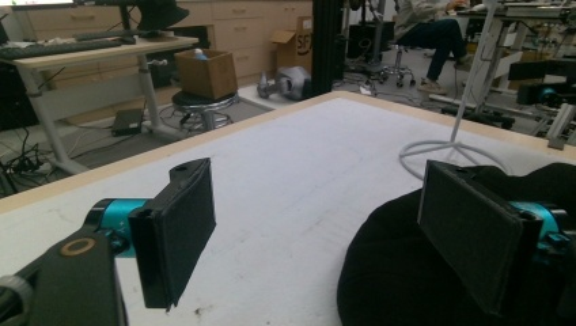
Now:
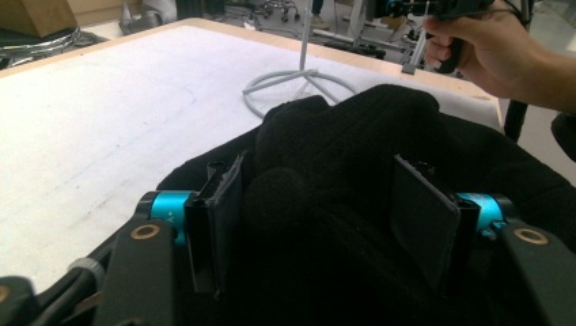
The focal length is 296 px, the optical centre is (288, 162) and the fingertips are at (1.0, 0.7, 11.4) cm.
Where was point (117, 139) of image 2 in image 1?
[314, 181]
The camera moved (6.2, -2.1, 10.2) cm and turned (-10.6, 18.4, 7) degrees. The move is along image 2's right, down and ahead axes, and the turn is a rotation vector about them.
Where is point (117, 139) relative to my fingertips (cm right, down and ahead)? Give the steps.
Match in image 1: (314, 181)
Lens distortion: small
With the camera's turn undone = (314, 181) rotated by (10.6, -18.4, -7) degrees = (216, 128)
Parallax in x = 216 - 117 = 99 px
Pixels from centre = 216 - 288 = -72 px
Depth = (focal length * move right - pixels from centre * move ahead) / parallax = (296 * 6.2 - (-72) * 10.2) / 99 = (1835.2 - (-734.4)) / 99 = 2569.6 / 99 = 26.0 cm
Right of the camera = (x - centre x) * depth / focal length = (117 - 288) * 26.0 / 296 = -15.0 cm
Down from the camera = (y - centre y) * depth / focal length = (139 - 162) * 26.0 / 296 = -2.0 cm
From the fingertips = (right, down, depth) - fingertips = (-15.0, -2.0, 26.0) - (1.0, 0.7, 11.4) = (-16.0, -2.7, 14.6) cm
Would the fingertips close on that exact spot? no
